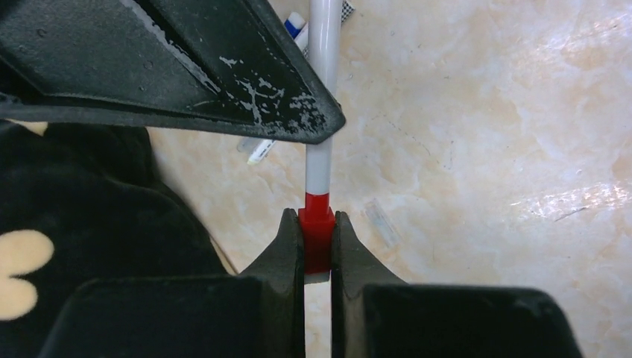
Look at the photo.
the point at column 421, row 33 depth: 23.4 centimetres
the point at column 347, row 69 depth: 26.7 centimetres
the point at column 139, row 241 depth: 34.6 centimetres
